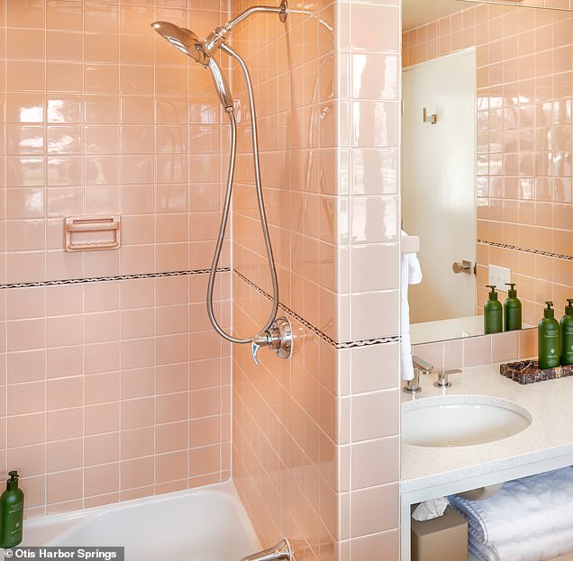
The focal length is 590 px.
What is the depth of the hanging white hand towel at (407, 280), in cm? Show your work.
Edges: (411, 250), (410, 381)
True span ≈ 31.8 cm
Span in pixels = √((411 - 410)² + (381 - 250)²) = 131 px
Distance from the camera = focal length · true span / span in pixels = 590 · 31.8 / 131 = 143.2 cm
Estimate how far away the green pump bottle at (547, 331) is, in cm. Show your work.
Edges: (549, 301), (548, 369)
True span ≈ 22.5 cm
Span in pixels = √((549 - 548)² + (369 - 301)²) = 68 px
Distance from the camera = focal length · true span / span in pixels = 590 · 22.5 / 68 = 195.2 cm
